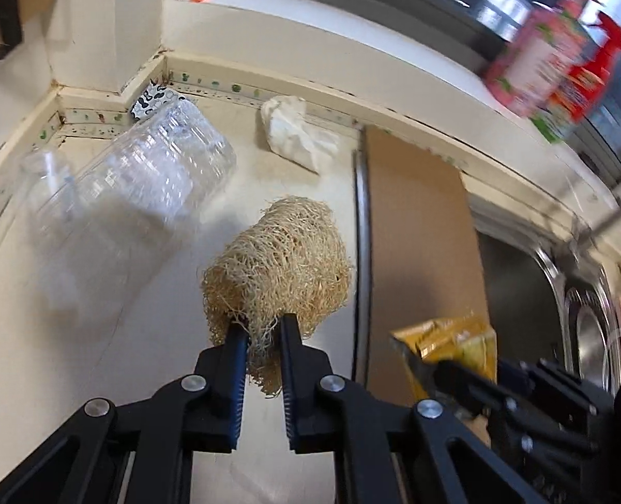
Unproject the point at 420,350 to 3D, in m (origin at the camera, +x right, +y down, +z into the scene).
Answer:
(0.062, 0.054, 0.164)

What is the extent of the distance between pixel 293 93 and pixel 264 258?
303 mm

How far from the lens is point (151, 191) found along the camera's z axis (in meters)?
0.22

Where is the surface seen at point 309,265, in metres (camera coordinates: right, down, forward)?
(0.000, 0.005, 0.133)

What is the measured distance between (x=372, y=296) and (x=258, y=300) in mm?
186

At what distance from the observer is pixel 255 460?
18.9 cm

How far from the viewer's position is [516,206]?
19.10 inches

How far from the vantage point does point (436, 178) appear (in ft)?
1.30

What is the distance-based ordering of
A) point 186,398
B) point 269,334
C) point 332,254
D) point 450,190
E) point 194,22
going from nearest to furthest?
point 186,398 → point 269,334 → point 332,254 → point 194,22 → point 450,190

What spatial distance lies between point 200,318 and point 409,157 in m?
0.32

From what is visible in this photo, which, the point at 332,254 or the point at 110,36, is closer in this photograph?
the point at 332,254

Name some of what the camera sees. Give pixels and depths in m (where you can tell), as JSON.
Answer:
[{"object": "pale counter", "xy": [15, 377], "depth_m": 0.144}, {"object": "crushed clear plastic bottle", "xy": [129, 201]}, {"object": "pink package", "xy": [532, 62]}, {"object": "board", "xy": [418, 232], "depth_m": 0.334}, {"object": "small black-and-white patterned scrap", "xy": [154, 100]}, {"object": "red spray bottle", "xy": [594, 62]}]

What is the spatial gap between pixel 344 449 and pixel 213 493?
0.601ft

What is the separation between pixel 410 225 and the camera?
1.095 ft

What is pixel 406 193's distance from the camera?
35.6 centimetres

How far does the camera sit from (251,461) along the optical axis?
187 mm

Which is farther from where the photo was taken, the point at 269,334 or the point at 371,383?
the point at 371,383

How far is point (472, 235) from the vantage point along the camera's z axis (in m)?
0.37
